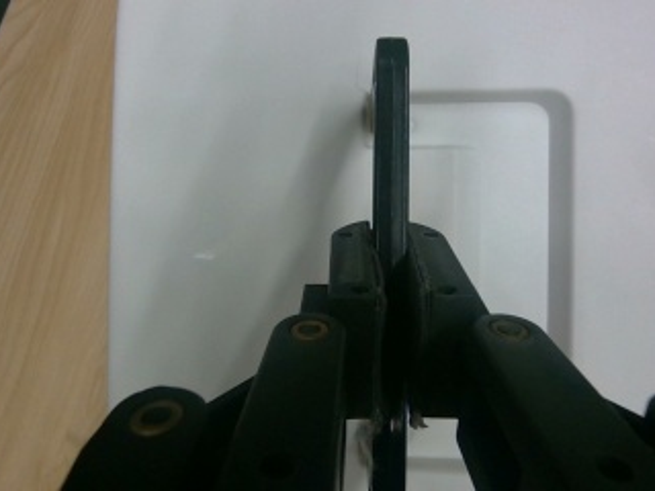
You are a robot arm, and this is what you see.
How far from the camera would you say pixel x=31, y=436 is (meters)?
It's 0.350 meters away.
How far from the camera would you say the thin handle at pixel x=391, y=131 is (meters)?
It's 0.095 meters away.
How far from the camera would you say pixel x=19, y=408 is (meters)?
It's 0.353 meters away.
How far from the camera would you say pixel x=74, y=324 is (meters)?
It's 0.354 meters away.
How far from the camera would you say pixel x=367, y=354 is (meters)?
It's 0.080 meters away.
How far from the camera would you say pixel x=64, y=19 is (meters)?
It's 0.378 meters away.
